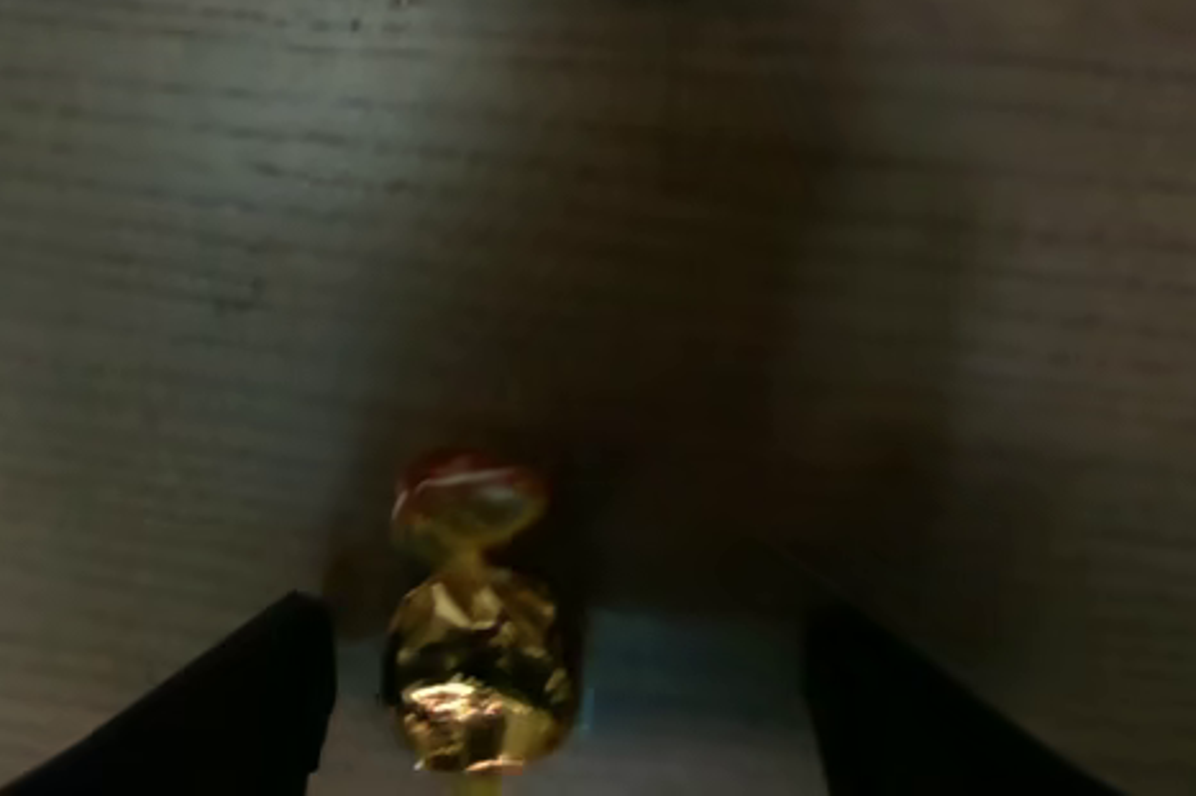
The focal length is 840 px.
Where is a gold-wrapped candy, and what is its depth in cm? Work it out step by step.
Position in the image: (477, 679)
Edges: (393, 621), (557, 621)
Size in pixels = 557 - 393 = 164 px
Real size ~ 1.7 cm
Depth = focal length * real size / size in pixels = 840 * 1.7 / 164 = 8.7 cm
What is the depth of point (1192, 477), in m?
0.09
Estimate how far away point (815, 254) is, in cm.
8.6
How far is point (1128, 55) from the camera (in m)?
0.08
